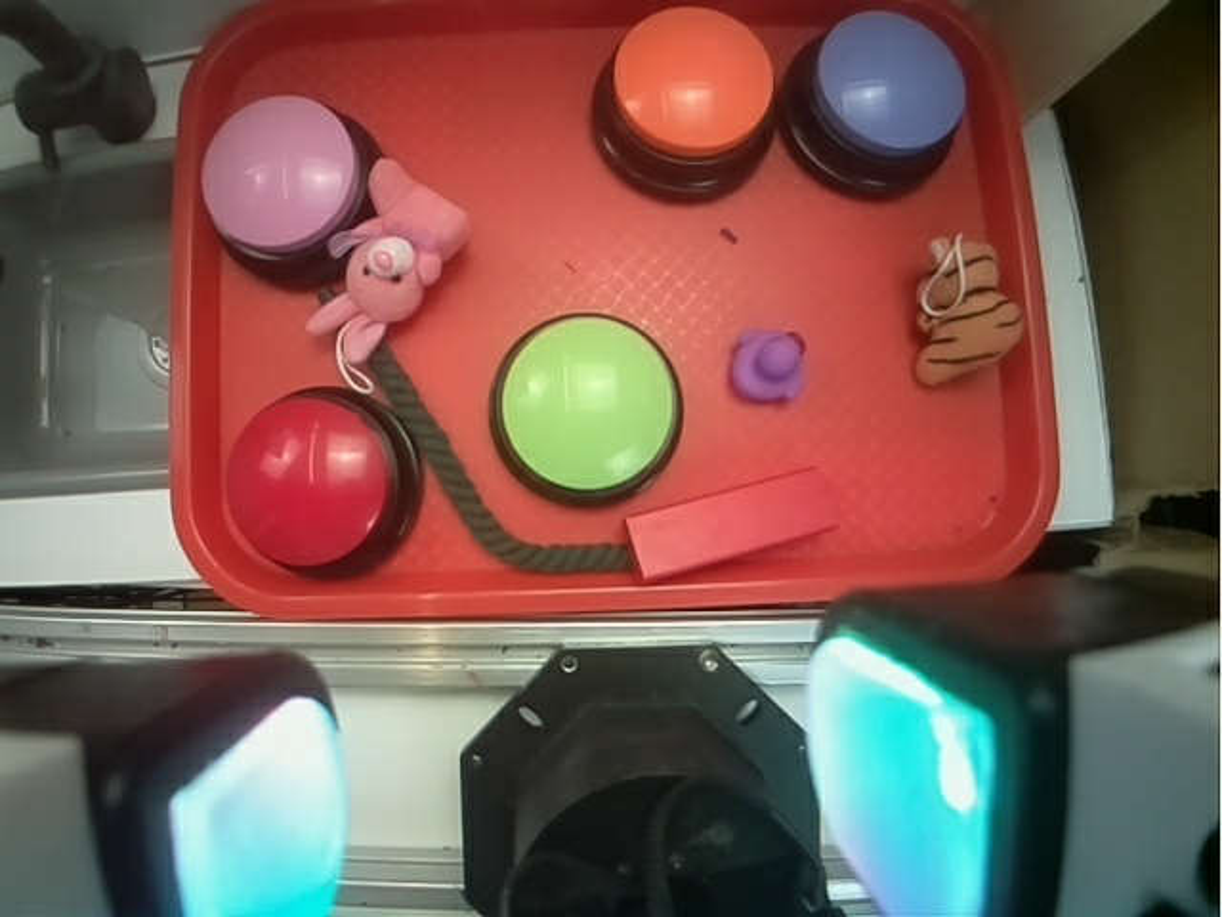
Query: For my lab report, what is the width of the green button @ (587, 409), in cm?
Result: 8.0 centimetres
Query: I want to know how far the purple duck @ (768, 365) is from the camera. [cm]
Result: 27.1 centimetres
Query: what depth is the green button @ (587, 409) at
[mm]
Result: 262 millimetres
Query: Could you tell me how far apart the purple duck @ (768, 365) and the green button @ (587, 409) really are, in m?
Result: 0.081 metres
